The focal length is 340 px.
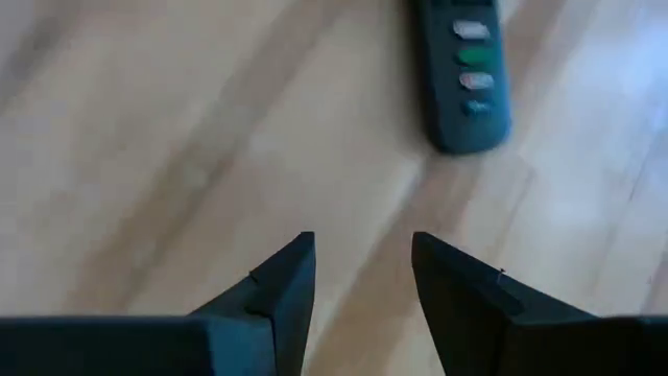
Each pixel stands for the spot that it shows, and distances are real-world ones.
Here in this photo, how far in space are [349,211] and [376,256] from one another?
0.023 meters

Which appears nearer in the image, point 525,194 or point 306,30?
point 306,30

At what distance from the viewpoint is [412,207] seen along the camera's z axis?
151 mm

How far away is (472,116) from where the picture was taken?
0.141 meters

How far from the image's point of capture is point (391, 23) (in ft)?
0.481

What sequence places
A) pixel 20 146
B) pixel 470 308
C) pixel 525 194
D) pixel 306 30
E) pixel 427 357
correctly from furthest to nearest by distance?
pixel 525 194 → pixel 427 357 → pixel 306 30 → pixel 20 146 → pixel 470 308

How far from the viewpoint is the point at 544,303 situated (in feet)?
0.203

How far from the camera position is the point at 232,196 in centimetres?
12.0

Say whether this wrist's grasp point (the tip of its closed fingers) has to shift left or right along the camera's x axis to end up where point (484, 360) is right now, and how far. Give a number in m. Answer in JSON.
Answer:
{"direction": "right", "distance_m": 0.019}

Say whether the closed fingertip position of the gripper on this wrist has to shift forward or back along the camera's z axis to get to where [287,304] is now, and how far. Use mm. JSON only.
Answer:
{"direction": "back", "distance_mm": 44}

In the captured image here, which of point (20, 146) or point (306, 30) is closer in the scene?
point (20, 146)

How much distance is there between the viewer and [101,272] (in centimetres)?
10.4

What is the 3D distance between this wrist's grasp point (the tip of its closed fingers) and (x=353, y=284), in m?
0.035

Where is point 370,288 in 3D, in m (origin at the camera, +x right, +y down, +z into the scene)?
(0.014, 0.041, 0.142)

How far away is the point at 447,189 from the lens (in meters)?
0.159

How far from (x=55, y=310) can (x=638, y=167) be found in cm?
31.5

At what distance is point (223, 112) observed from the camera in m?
0.118

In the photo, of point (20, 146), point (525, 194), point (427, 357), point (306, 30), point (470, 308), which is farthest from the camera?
point (525, 194)

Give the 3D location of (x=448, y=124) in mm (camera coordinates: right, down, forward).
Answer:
(46, -27, 139)

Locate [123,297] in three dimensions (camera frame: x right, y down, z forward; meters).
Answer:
(-0.067, 0.034, 0.106)

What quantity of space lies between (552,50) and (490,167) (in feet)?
0.272

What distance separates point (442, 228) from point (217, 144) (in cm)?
10.5

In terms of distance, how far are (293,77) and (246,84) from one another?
0.060 feet

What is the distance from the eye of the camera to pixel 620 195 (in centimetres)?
21.6

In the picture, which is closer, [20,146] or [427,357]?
[20,146]

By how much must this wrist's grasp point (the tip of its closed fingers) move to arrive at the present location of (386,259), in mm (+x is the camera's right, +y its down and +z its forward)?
(11, 10, 36)
